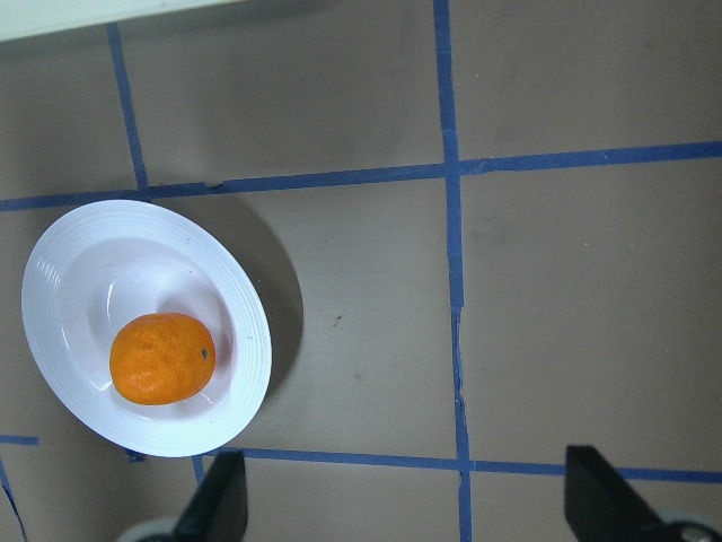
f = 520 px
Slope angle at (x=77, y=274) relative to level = 31°
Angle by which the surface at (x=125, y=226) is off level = 11°
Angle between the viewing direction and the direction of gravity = 21°
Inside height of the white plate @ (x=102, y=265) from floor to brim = 1.1 inches
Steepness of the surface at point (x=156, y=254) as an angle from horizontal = 36°
